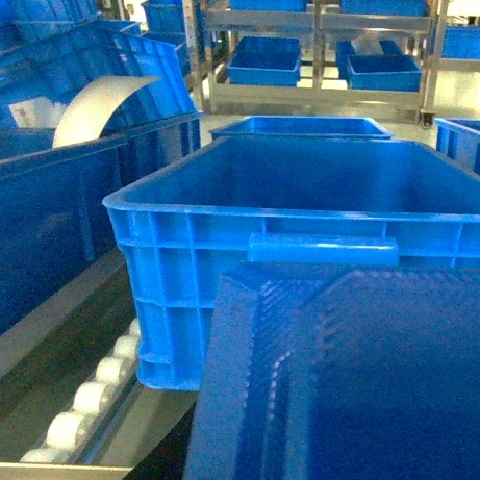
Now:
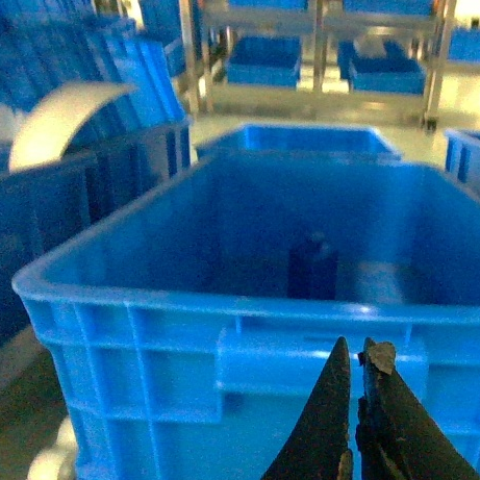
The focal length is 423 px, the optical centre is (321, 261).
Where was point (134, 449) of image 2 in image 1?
[184, 335]
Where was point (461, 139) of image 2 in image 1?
[449, 125]
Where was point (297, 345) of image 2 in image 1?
[305, 239]
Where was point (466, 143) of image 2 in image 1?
[453, 128]
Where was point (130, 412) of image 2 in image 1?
[183, 301]
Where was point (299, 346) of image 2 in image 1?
[307, 240]
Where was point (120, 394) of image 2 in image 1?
[176, 287]
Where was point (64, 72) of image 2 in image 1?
[96, 68]
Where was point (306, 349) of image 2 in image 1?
[312, 242]
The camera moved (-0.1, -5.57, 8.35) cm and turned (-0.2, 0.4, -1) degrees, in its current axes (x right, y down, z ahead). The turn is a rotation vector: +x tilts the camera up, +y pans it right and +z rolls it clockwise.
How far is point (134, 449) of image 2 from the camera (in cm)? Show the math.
Match in image 1: (184, 335)
Lens distortion: small
Without the rotation = (184, 335) rotated by (0.2, -0.4, 1) degrees = (180, 331)
Disparity in y = 331 - 449 = -118 px
Pixels from centre = 331 - 261 = 70 px
Depth = (focal length * move down - pixels from centre * move ahead) / disparity = (423 * (-5.57) - 70 * 8.35) / (-118) = (-2356.11 - 584.5) / (-118) = -2940.61 / (-118) = 24.9 cm
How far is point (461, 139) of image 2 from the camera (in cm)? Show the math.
Match in image 1: (449, 125)
Lens distortion: small
Without the rotation = (449, 125) rotated by (0.2, -0.4, 1) degrees = (448, 126)
Disparity in x = 448 - 461 = -13 px
Pixels from centre = 448 - 321 = 127 px
Depth = (focal length * move right - pixels from centre * move ahead) / disparity = (423 * (-0.1) - 127 * 8.35) / (-13) = (-42.3 - 1060.45) / (-13) = -1102.75 / (-13) = 84.8 cm
